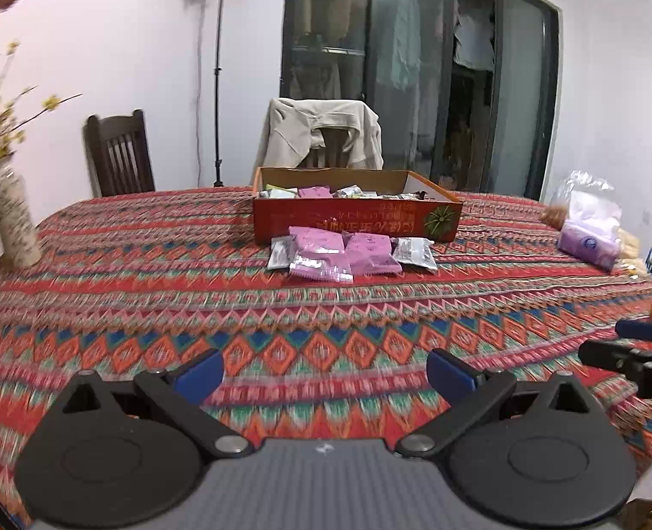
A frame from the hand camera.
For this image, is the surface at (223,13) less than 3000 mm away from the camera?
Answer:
yep
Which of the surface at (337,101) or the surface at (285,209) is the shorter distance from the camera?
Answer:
the surface at (285,209)
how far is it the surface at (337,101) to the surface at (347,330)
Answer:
1262 mm
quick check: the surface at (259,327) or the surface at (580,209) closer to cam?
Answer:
the surface at (259,327)
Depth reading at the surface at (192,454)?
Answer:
52 mm
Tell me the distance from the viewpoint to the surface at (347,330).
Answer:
300 mm
